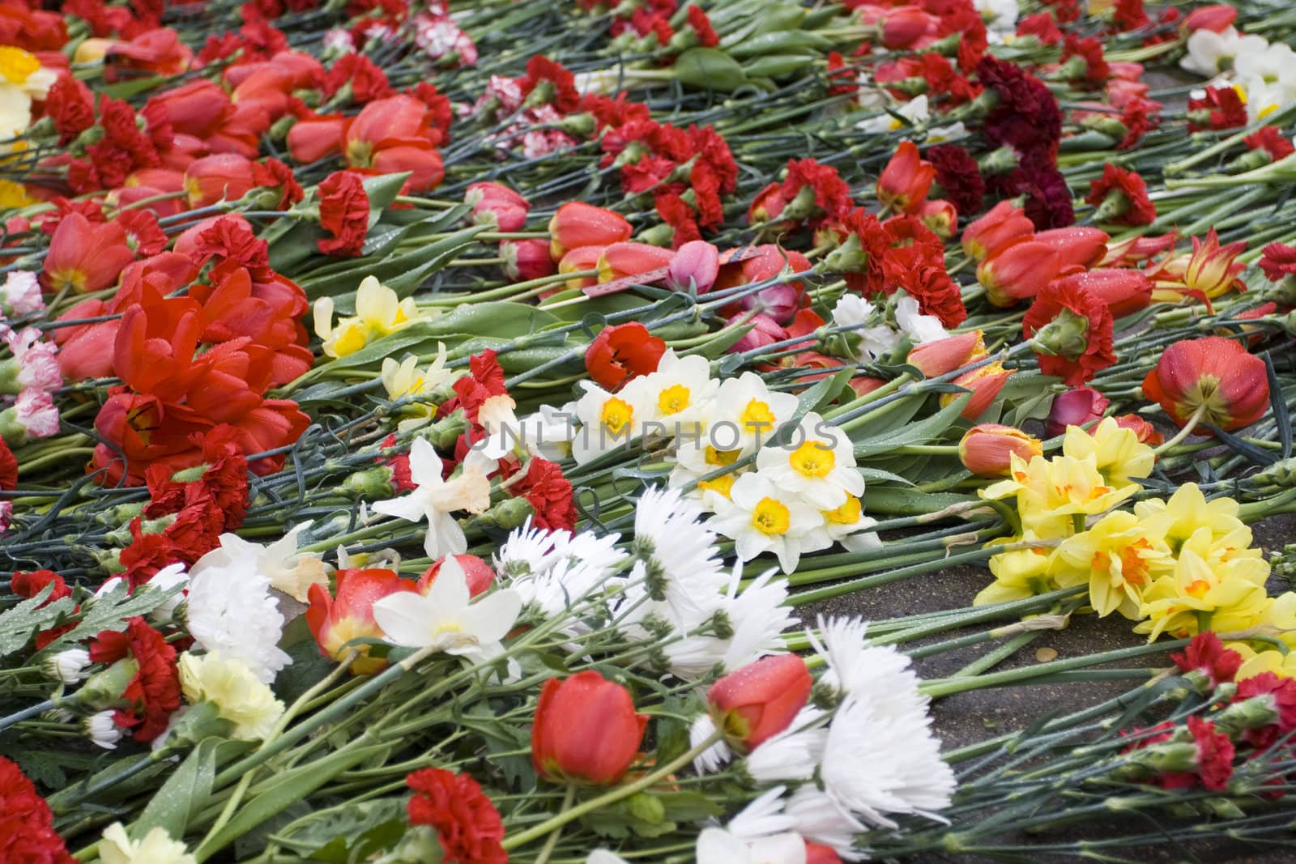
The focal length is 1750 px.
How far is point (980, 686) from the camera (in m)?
0.906
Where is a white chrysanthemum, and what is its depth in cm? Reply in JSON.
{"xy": [236, 609], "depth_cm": 83.5}
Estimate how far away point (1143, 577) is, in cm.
94.0
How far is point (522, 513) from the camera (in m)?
0.913
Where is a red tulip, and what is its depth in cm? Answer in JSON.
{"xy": [1209, 382], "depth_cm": 103.6}
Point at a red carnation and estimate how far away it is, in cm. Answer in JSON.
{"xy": [148, 676], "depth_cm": 80.9}
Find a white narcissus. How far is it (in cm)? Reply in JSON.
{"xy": [450, 617], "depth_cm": 80.6}
